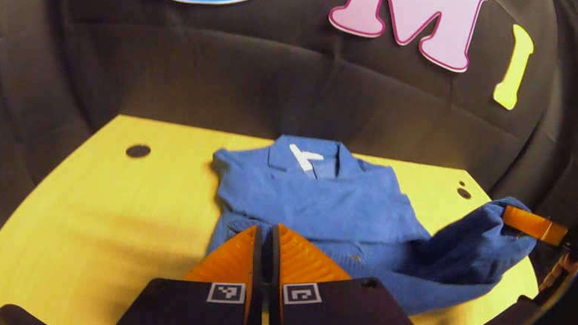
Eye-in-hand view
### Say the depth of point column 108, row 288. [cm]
18.6

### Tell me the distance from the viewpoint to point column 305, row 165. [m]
0.477

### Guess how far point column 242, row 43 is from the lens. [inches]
14.8

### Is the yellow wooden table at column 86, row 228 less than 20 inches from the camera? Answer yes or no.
yes

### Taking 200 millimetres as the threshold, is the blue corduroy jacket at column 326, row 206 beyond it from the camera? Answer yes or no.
yes

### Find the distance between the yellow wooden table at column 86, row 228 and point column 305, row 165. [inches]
16.2

